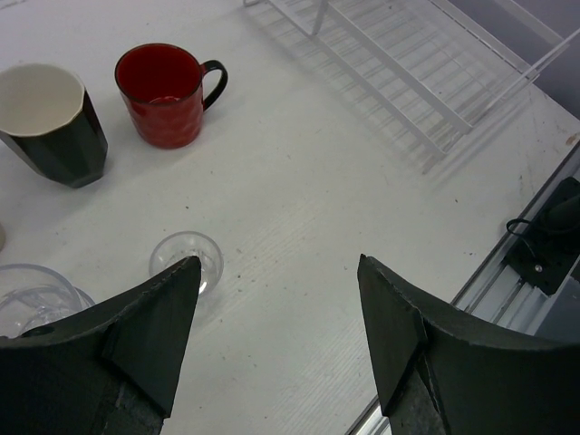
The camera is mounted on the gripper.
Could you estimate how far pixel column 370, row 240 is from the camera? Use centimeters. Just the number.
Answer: 43.6
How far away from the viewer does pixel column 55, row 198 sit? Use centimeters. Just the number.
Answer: 38.4
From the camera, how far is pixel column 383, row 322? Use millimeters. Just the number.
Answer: 115
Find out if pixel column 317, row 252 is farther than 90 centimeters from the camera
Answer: No.
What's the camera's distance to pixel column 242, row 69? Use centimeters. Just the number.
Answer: 50.9
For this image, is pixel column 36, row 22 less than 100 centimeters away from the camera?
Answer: Yes.
